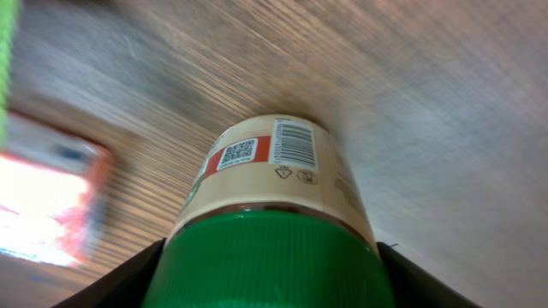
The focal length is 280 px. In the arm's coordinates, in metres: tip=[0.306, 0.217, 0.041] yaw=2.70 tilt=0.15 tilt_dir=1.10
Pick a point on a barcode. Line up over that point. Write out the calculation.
Barcode: at (292, 149)
Spot straight below the gripper: (272, 161)
Offset right in the image ~ 0.006 m
Offset up in the image ~ 0.031 m
Image right, in the arm's axes = (cos(yaw), sin(yaw)) = (cos(2.70), sin(2.70)) = (-0.904, 0.427)
Image up, in the arm's axes = (-sin(yaw), cos(yaw)) = (-0.427, -0.904)
Move = offset right * image right + offset up * image up = 0.006 * (-0.904, 0.427) + 0.031 * (-0.427, -0.904) = (-0.019, -0.025) m
Goal = tip + move = (0.306, 0.217) + (-0.019, -0.025) = (0.287, 0.192) m
Length of the move = sqrt((-0.019)**2 + (-0.025)**2) = 0.031 m
Lined up to begin with (within 0.02 m)? 0.031 >= 0.02, so no
